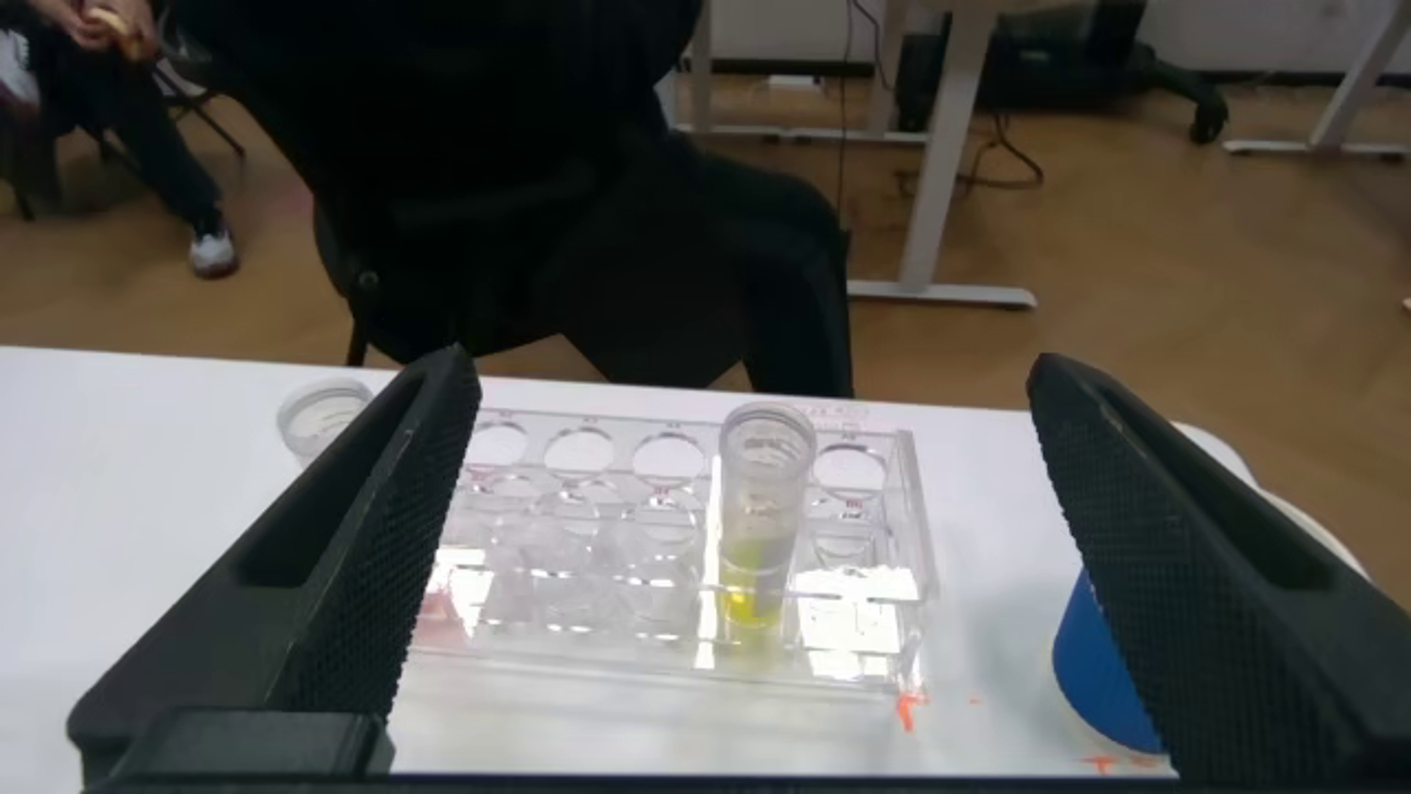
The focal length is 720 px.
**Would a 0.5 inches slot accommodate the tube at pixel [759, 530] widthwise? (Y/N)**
N.

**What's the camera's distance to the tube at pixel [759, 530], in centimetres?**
23.9 centimetres.

